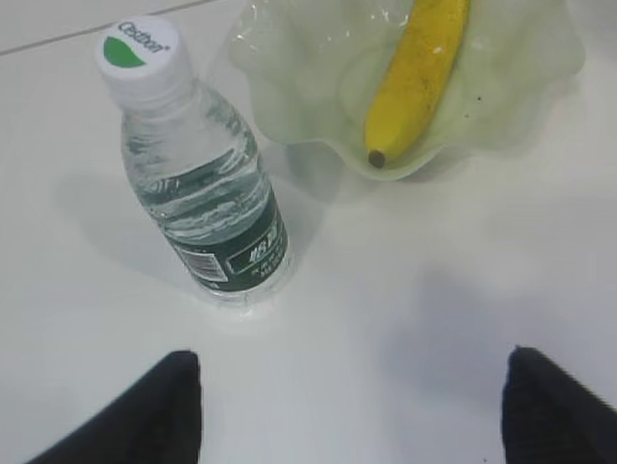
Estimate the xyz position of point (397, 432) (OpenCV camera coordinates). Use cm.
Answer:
(4.5, 10.2, 30.8)

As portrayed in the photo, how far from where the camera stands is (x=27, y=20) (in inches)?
20.22

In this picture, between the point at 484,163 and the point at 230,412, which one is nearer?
the point at 230,412

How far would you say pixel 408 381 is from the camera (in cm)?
32.1

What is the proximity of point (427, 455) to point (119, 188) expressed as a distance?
256 millimetres

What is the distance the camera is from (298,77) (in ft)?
1.397

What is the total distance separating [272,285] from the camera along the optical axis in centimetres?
34.3

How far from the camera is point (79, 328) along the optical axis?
36.2 centimetres

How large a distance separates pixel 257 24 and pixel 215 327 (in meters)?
0.203

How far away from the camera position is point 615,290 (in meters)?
0.332

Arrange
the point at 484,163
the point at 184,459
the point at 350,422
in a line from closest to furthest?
the point at 184,459 < the point at 350,422 < the point at 484,163

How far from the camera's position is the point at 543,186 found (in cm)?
37.3

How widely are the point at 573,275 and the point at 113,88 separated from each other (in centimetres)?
26.1

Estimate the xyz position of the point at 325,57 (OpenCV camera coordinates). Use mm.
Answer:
(13, -126, 440)

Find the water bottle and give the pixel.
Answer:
[197, 178]

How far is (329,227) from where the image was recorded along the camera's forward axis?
0.376 m

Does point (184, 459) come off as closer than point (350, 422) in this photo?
Yes

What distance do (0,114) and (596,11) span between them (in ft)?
1.460
